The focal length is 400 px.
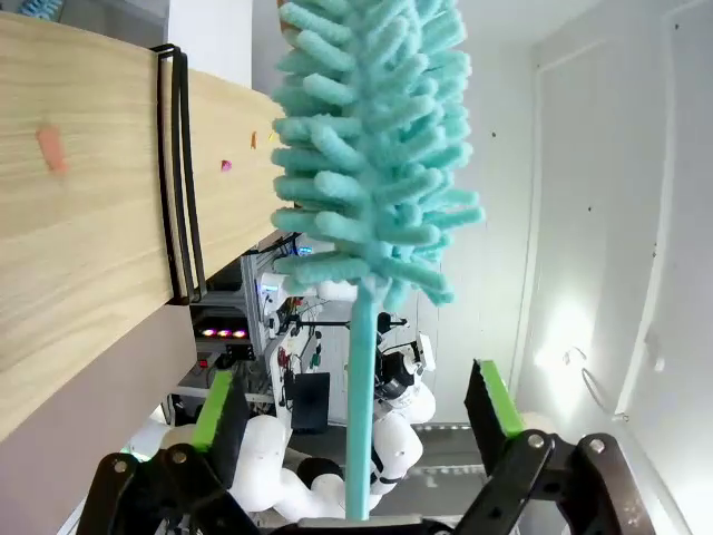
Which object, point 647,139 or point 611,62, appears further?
point 611,62

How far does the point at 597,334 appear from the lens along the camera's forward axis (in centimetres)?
224.3

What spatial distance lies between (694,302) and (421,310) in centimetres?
255.6

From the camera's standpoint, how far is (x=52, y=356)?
0.17 metres

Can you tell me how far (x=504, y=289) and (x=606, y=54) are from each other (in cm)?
223.2

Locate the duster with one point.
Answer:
(372, 146)

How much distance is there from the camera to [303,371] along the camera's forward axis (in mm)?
2542

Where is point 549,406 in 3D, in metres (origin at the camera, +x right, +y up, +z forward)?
(1.559, -1.079, 2.915)

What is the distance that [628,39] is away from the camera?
62.61 inches

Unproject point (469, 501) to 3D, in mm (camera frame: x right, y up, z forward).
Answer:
(984, -2005, 3086)

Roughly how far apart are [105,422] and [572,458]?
0.77 m

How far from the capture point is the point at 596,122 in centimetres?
212.6

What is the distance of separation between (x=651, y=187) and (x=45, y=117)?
87.84 inches

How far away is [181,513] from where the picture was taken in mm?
78

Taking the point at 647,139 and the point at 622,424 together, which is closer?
the point at 647,139

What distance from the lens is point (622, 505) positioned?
65 mm

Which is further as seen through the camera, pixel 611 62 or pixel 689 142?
pixel 611 62

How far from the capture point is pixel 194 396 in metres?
2.12
